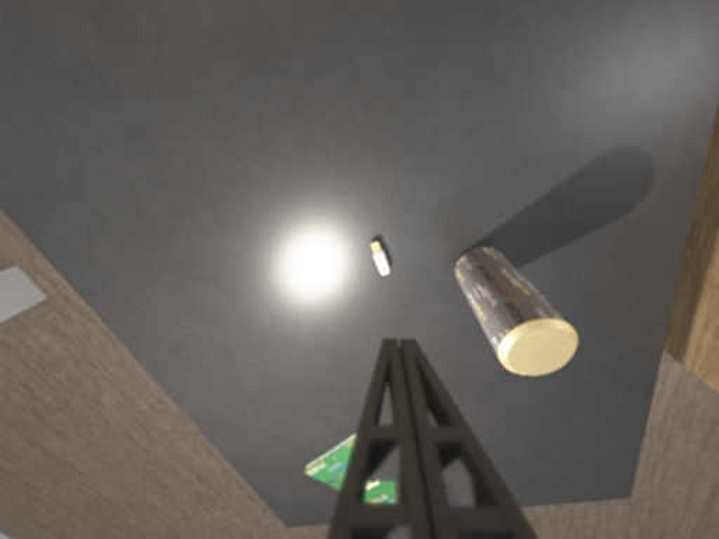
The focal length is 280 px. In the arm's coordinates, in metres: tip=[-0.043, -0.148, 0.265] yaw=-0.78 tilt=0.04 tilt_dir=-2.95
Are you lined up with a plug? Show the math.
Plug: at (379, 257)
Spot straight below the gripper: (381, 190)
Error right in the image ≈ 0.001 m
Error up in the image ≈ -0.069 m
Image right, in the arm's axes = (cos(yaw), sin(yaw)) = (cos(-0.78), sin(-0.78)) = (0.711, -0.703)
Image up, in the arm's axes = (-sin(yaw), cos(yaw)) = (0.703, 0.711)
Move = error right × image right + error up × image up = 0.001 × (0.711, -0.703) + (-0.069) × (0.703, 0.711) = (-0.048, -0.050) m
New position = tip + move = (-0.043, -0.148) + (-0.048, -0.050) = (-0.091, -0.198) m
Length of the move = √((-0.048)² + (-0.050)²) = 0.069 m
Lined up (within 0.02 m)? 0.069 ≥ 0.02, so no
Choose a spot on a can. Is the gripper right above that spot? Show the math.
Can: at (514, 315)
Spot straight below the gripper: (381, 190)
Error right in the image ≈ 0.097 m
Error up in the image ≈ -0.062 m
Image right, in the arm's axes = (cos(yaw), sin(yaw)) = (cos(-0.78), sin(-0.78)) = (0.711, -0.703)
Image up, in the arm's axes = (-sin(yaw), cos(yaw)) = (0.703, 0.711)
Move = error right × image right + error up × image up = 0.097 × (0.711, -0.703) + (-0.062) × (0.703, 0.711) = (0.025, -0.112) m
New position = tip + move = (-0.043, -0.148) + (0.025, -0.112) = (-0.018, -0.260) m
Length of the move = √(0.025² + (-0.112)²) = 0.115 m
Lined up (within 0.02 m)? 0.115 ≥ 0.02, so no
